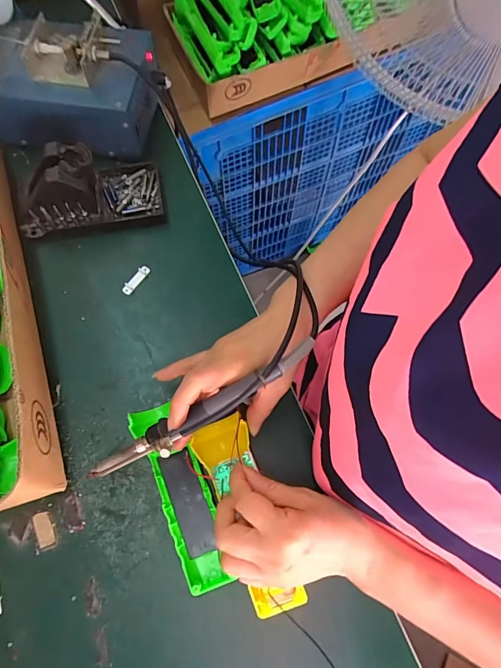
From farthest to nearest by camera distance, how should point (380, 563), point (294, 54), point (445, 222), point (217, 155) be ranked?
point (217, 155)
point (294, 54)
point (380, 563)
point (445, 222)

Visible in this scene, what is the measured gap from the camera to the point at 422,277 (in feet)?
0.712

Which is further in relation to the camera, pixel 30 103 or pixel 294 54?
pixel 294 54

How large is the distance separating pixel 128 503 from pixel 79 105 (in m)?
0.396

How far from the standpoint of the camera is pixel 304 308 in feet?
1.068

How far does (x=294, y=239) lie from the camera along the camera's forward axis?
1.198m

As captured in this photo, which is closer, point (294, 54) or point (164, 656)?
point (164, 656)

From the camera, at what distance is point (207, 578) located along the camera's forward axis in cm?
30.4

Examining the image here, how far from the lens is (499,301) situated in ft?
0.582

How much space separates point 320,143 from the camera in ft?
2.932

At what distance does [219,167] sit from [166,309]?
0.515 metres

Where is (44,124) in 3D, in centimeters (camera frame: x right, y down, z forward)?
(-22.8, -22.5, 43.0)

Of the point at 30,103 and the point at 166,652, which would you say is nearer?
the point at 166,652

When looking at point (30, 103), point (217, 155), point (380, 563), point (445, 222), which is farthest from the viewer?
point (217, 155)

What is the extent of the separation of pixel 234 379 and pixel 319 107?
71.3cm

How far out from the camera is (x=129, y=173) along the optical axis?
0.449 meters

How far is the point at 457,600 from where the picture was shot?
0.253 meters

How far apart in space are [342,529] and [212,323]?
0.226 meters

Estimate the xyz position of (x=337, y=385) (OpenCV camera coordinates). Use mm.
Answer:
(57, 37, 261)

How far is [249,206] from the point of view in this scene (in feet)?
3.176

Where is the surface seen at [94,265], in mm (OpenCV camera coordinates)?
(-172, -72, 415)

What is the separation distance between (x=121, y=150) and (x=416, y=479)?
0.445 meters

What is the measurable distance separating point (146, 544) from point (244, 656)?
0.398 feet
